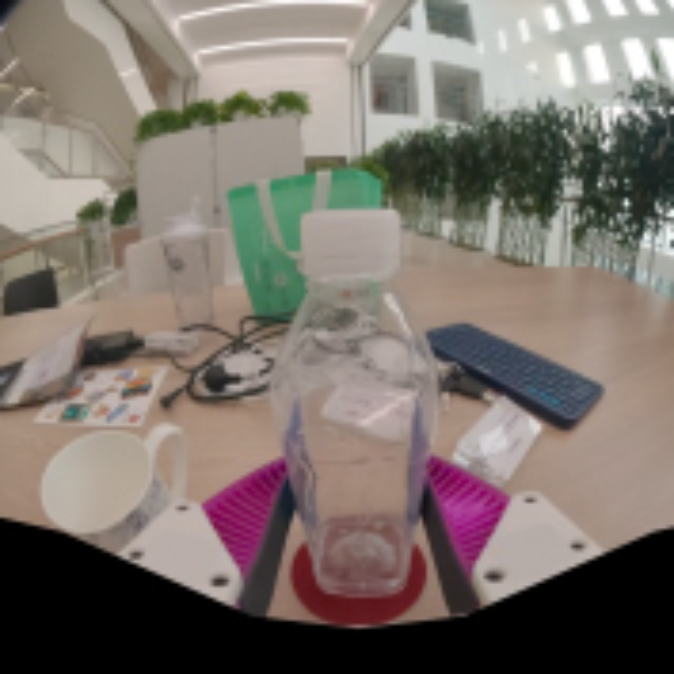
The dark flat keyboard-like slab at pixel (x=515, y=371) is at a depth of 0.366 meters.
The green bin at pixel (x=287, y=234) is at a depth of 0.537 meters.
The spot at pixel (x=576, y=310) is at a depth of 0.599 meters.
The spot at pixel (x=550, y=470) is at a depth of 0.228 meters.
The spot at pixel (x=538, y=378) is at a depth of 0.344 meters.
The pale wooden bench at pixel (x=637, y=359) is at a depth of 0.370 meters.
